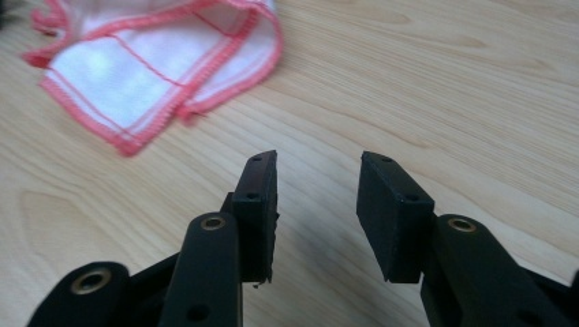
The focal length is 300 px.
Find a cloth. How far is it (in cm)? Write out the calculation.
Location: (130, 67)
Edge pixels: (44, 78), (265, 78)
Apparent size = 265 − 44 = 221 px
Actual size ≈ 11.4 cm
Distance = focal length × actual size / apparent size = 300 × 11.4 / 221 = 15.5 cm
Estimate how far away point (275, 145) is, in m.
0.150
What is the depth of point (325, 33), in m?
0.196
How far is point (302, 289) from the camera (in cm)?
11.4
